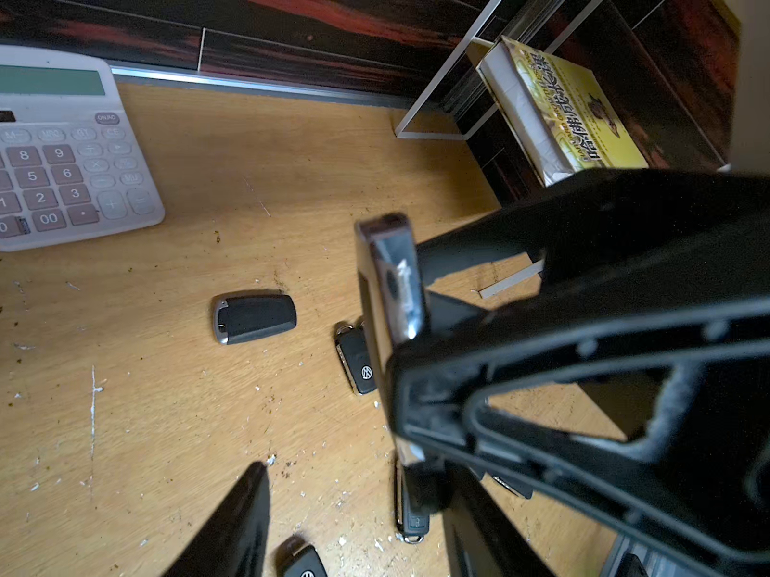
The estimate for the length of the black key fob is 7.6 cm.
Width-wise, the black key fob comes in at 4.4 cm.
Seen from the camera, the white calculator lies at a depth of 25.6 cm.
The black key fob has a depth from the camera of 29.8 cm.
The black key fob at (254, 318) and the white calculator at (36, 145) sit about 21.2 cm from each other.
